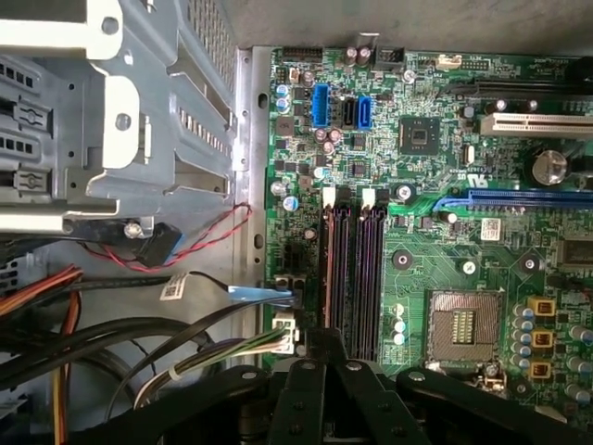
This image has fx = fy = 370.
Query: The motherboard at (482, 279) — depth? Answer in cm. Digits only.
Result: 21.3
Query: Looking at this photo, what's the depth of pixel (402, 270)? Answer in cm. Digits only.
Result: 21.2
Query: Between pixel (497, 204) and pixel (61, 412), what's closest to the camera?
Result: pixel (61, 412)
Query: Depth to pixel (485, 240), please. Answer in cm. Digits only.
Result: 21.2
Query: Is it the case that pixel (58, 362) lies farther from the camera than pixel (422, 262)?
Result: Nope.
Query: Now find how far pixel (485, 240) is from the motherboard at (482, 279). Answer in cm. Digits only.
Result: 2.3
